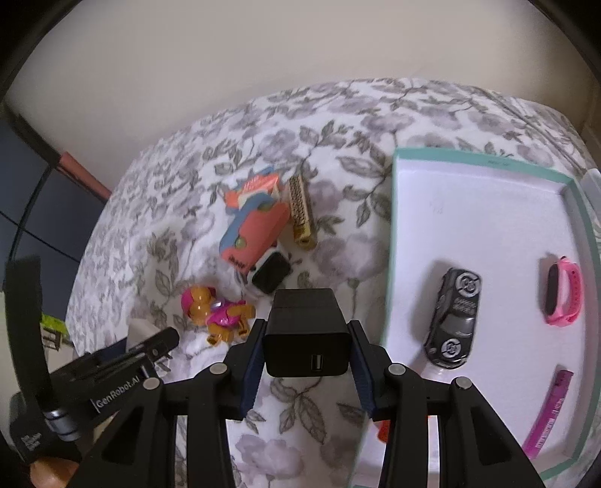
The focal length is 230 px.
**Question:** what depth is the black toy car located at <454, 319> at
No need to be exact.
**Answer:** 0.12 m

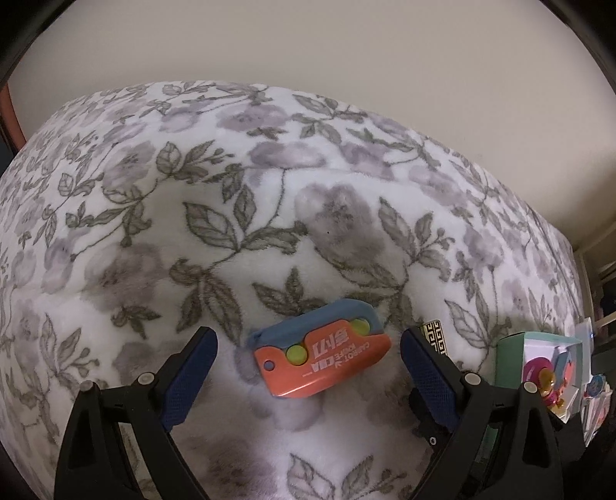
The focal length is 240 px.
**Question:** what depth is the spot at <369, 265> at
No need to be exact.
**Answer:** 0.16 m

